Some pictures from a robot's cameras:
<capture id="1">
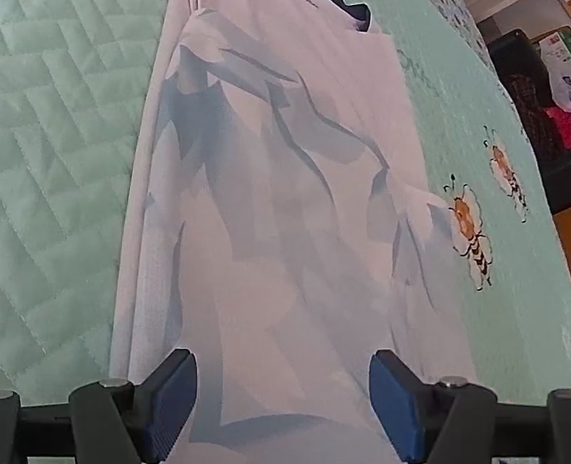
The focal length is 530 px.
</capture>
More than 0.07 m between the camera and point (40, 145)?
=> yes
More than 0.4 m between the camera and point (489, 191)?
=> yes
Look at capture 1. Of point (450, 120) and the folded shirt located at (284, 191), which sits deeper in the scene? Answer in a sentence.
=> Ranking point (450, 120) and the folded shirt located at (284, 191) by depth, the farther comes out as point (450, 120).
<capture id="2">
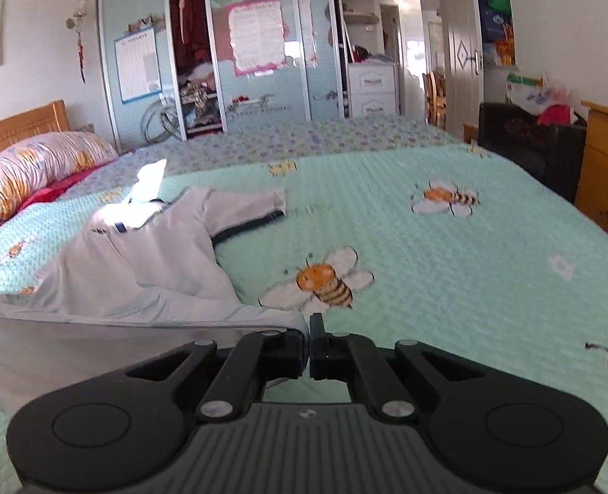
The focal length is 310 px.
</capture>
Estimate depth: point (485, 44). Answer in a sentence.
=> The camera's distance to point (485, 44) comes out to 1.712 m.
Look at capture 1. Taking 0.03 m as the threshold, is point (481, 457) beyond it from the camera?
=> yes
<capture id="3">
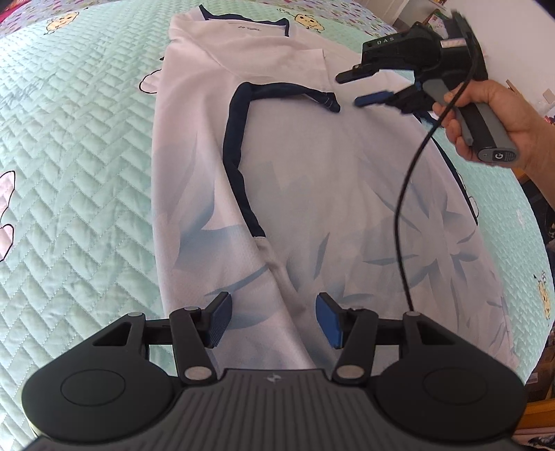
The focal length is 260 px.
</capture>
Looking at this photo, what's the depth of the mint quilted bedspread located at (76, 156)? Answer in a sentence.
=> In this image, the depth of the mint quilted bedspread located at (76, 156) is roughly 0.162 m.
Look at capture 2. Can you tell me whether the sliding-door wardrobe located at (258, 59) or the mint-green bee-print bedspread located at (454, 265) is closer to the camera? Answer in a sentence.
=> Of the mint-green bee-print bedspread located at (454, 265) and the sliding-door wardrobe located at (258, 59), the one nearer the lens is the mint-green bee-print bedspread.
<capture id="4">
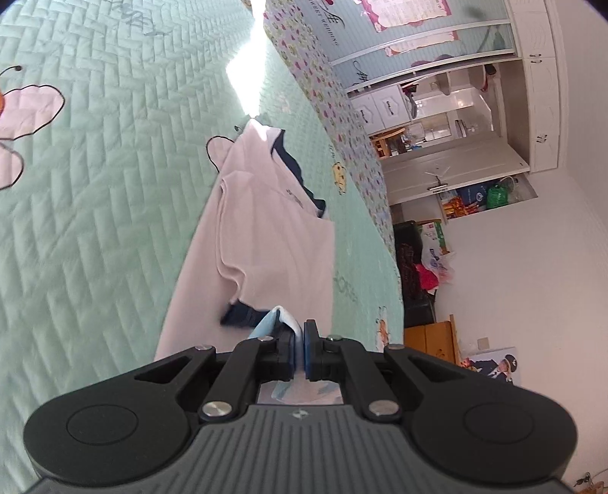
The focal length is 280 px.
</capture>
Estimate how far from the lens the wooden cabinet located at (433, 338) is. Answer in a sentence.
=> The wooden cabinet located at (433, 338) is at a depth of 1.288 m.
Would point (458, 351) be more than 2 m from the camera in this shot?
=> no
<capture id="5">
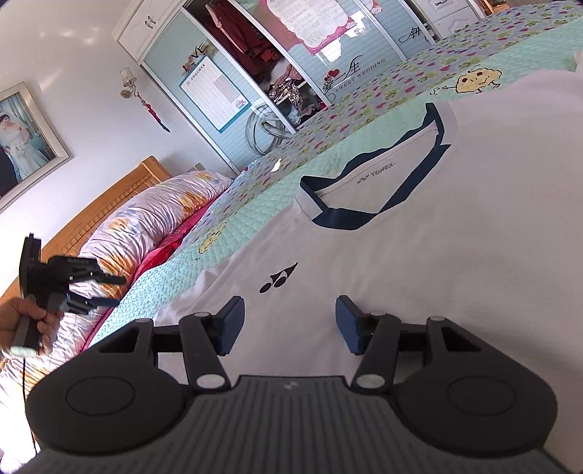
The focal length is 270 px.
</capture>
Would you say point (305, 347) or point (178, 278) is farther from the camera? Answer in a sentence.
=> In terms of distance to the camera, between point (305, 347) and point (178, 278) the larger belongs to point (178, 278).
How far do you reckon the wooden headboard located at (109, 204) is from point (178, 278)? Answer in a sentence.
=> The real-world distance between the wooden headboard located at (109, 204) and point (178, 278) is approximately 1.142 m.
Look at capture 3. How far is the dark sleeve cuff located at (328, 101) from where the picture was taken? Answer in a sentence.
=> Relative to the camera, the dark sleeve cuff located at (328, 101) sits at a depth of 0.277 m.
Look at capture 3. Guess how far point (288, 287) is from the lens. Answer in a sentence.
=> The z-distance from the camera to point (288, 287) is 0.172 m.
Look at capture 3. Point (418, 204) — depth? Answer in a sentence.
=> In camera coordinates, point (418, 204) has a depth of 0.252 m.
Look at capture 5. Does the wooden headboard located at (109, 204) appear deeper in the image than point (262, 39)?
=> no
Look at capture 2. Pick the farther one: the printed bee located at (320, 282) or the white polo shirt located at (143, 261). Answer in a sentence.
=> Of the printed bee located at (320, 282) and the white polo shirt located at (143, 261), the one sitting further away is the white polo shirt.
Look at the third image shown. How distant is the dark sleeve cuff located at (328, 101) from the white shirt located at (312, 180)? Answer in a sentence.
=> Going straight from the white shirt located at (312, 180) to the dark sleeve cuff located at (328, 101) covers 0.133 m.
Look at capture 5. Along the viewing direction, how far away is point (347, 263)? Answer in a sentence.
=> Seen from the camera, point (347, 263) lies at a depth of 0.151 m.
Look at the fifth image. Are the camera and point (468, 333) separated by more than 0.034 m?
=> yes
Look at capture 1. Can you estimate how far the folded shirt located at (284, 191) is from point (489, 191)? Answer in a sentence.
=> The real-world distance between point (489, 191) and the folded shirt located at (284, 191) is approximately 0.422 m.
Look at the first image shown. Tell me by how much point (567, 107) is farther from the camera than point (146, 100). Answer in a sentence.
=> Seen from the camera, point (567, 107) lies further off than point (146, 100) by about 1.457 m.
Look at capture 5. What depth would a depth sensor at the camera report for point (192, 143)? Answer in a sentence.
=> The camera's distance to point (192, 143) comes out to 2.192 m.
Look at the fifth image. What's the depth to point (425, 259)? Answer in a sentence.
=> From the lens, point (425, 259) is about 0.115 m away.
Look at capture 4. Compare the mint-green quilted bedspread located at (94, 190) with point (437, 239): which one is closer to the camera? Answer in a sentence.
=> Looking at the mint-green quilted bedspread located at (94, 190) and point (437, 239), the camera sits closer to the mint-green quilted bedspread located at (94, 190).
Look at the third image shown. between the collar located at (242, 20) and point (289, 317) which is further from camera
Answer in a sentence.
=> Given the collar located at (242, 20) and point (289, 317), the farther one from the lens is the collar located at (242, 20).
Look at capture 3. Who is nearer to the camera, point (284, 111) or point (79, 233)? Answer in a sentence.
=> Point (284, 111) and point (79, 233) differ in depth, and the closer of them is point (79, 233).
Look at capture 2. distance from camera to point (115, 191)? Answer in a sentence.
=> Along the camera's viewing axis, point (115, 191) is 0.905 m out.
